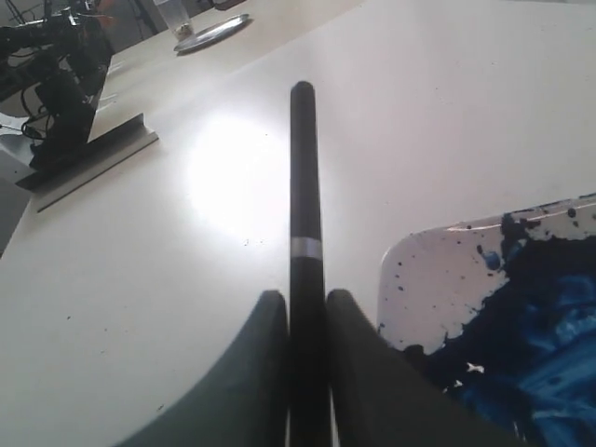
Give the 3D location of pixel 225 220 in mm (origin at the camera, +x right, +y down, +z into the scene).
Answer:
(-70, 16, 448)

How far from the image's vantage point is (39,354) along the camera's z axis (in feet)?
1.27

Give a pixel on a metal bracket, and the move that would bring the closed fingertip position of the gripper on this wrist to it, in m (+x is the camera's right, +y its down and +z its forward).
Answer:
(93, 157), offset (-0.333, -0.108, 0.633)

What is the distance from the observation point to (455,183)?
0.35 m

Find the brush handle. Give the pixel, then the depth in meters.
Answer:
[303, 185], 0.131 meters

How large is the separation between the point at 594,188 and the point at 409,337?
0.15m

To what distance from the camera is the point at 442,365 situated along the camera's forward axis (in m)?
0.22

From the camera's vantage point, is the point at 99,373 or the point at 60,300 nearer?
the point at 99,373

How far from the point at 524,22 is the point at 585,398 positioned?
487mm

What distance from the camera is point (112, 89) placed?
1.44 meters

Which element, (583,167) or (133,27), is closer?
(583,167)

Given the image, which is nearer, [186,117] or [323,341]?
[323,341]

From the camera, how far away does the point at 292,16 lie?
4.020 ft

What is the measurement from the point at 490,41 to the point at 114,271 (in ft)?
1.60

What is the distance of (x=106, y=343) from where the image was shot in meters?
0.36

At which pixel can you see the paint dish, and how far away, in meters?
(424,279), 0.260 meters

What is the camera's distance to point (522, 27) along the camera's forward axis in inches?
21.20

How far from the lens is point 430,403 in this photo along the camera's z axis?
0.223 feet

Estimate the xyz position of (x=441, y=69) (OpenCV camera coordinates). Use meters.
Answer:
(0.167, -0.155, 0.533)

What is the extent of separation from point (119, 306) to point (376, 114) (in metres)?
0.32
